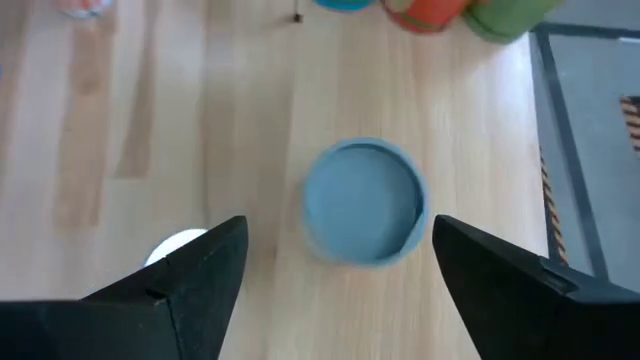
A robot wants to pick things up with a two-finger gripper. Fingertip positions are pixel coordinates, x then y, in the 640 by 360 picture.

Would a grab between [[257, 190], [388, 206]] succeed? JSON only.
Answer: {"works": false, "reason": "finger_hits_object"}

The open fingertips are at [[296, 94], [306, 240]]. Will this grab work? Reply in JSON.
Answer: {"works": false, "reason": "finger_hits_object"}

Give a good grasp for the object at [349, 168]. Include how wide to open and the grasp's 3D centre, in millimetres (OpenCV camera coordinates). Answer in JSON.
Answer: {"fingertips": [[318, 144], [385, 277]], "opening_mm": 86, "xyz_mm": [20, 17, 189]}

